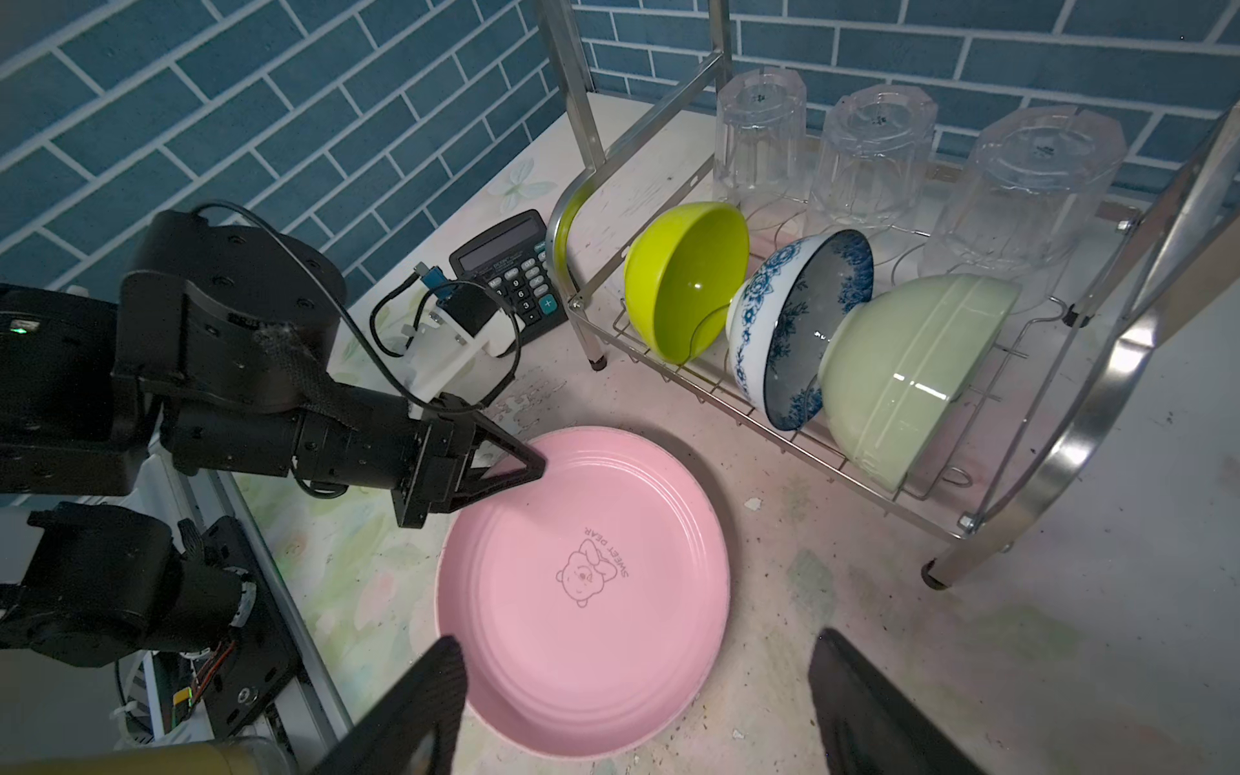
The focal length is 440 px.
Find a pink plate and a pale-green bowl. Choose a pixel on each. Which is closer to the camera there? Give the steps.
Pink plate: pixel (583, 577), depth: about 32.2 cm
Pale-green bowl: pixel (906, 369), depth: about 20.8 cm
Depths: 20.8 < 32.2
Closer: pale-green bowl
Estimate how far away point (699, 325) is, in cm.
35.5
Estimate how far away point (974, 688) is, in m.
0.25
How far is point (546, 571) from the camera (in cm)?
32.8
